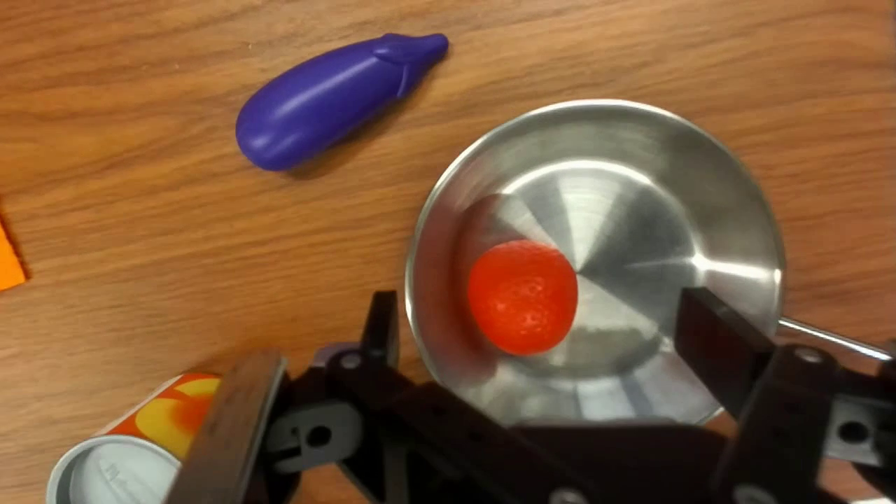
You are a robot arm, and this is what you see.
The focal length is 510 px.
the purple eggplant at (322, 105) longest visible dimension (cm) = 9.0
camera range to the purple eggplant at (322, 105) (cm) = 19.4
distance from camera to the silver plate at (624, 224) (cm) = 21.7
